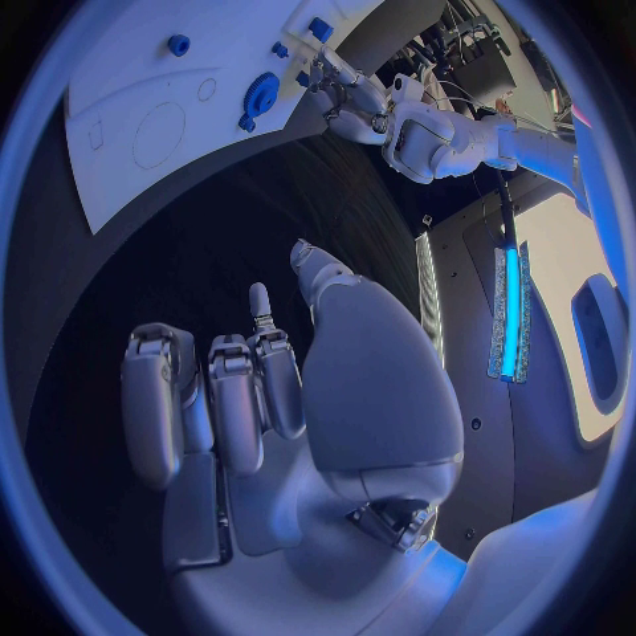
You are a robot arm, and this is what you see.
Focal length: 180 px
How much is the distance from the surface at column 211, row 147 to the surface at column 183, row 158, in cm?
5.1cm
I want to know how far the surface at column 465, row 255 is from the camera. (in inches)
66.4in
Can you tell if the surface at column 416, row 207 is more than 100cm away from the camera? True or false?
True
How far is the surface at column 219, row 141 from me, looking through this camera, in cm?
19.5cm
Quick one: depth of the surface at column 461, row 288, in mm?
1562mm
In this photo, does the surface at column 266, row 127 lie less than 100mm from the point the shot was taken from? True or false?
False
